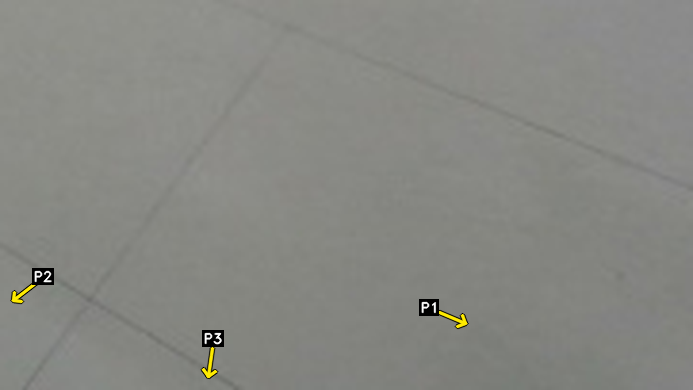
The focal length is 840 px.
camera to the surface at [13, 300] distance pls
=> approximately 0.196m
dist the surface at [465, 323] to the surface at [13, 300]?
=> approximately 0.107m
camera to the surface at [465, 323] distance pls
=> approximately 0.192m
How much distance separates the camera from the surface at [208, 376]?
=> approximately 0.187m
